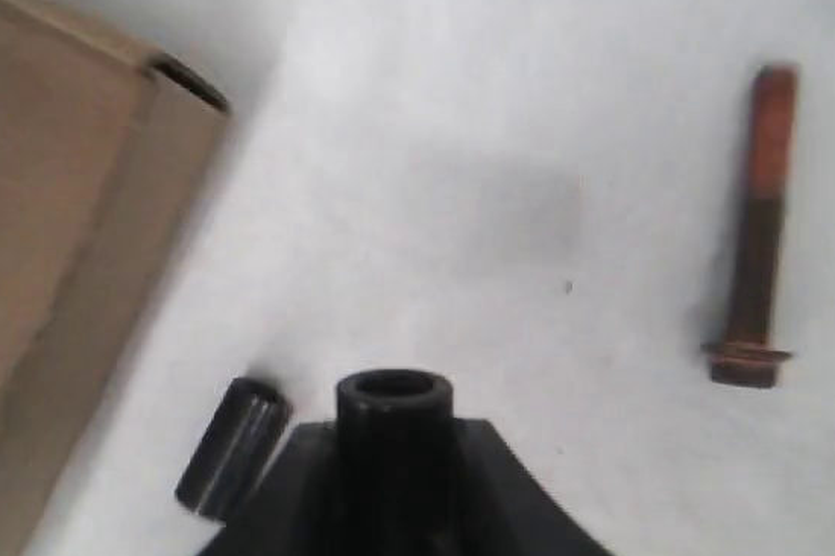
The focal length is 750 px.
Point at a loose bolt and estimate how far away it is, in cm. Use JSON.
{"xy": [758, 228], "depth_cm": 21.1}
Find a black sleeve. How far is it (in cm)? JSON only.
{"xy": [395, 517], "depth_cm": 10.1}
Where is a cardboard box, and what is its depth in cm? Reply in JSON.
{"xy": [35, 222], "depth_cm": 22.6}
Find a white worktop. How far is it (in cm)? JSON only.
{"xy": [536, 114], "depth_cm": 21.4}
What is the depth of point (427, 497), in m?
0.10
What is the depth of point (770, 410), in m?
0.22
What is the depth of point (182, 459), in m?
0.23
